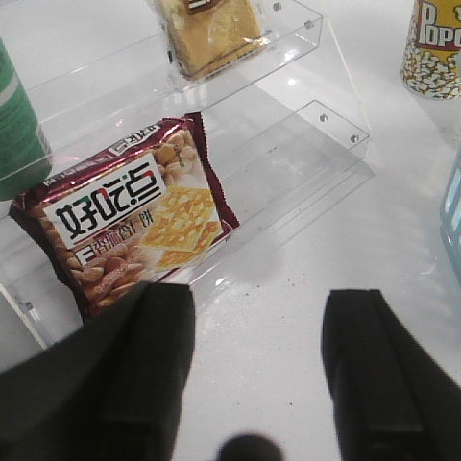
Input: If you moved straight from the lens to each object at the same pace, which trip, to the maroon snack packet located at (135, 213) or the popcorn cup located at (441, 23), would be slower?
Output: the popcorn cup
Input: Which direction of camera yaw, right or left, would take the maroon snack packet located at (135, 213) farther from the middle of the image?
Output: right
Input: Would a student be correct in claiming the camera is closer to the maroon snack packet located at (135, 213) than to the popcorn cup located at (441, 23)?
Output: yes
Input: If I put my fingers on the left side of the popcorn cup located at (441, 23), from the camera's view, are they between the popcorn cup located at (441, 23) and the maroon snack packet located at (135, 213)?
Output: yes
